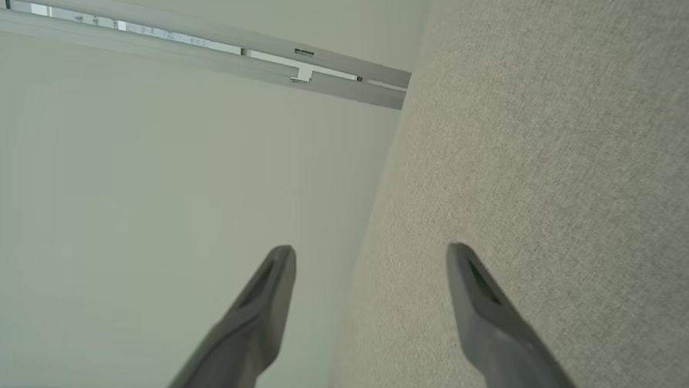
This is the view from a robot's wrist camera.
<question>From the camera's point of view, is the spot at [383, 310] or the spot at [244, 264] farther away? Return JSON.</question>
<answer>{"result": "spot at [244, 264]"}</answer>
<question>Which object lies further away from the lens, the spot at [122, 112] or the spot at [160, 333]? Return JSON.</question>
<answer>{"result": "spot at [160, 333]"}</answer>
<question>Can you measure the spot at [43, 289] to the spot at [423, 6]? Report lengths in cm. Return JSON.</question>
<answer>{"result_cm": 107.2}</answer>
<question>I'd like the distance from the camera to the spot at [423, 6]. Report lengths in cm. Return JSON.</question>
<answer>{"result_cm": 71.8}</answer>
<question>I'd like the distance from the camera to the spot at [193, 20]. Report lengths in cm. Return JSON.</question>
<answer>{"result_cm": 70.8}</answer>
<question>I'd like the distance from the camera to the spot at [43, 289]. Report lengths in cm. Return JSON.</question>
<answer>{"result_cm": 91.7}</answer>
